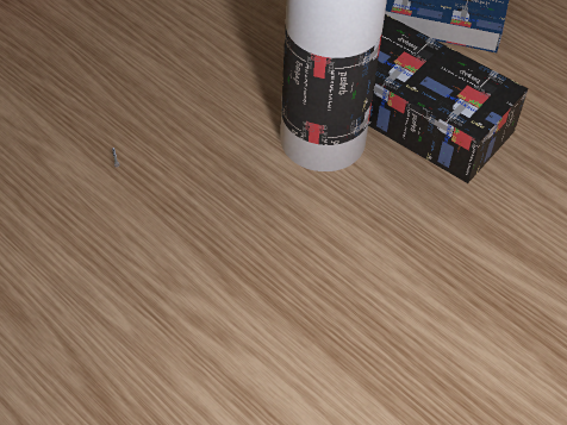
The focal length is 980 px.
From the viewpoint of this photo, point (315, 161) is nine hundred sixty-seven millimetres away.
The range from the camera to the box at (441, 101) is nine hundred fifty-four millimetres.
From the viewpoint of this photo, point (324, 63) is eight hundred sixty-two millimetres away.
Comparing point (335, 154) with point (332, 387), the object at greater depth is point (335, 154).
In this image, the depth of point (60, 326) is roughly eight hundred fifty-nine millimetres.
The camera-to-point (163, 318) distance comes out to eight hundred sixty-eight millimetres.
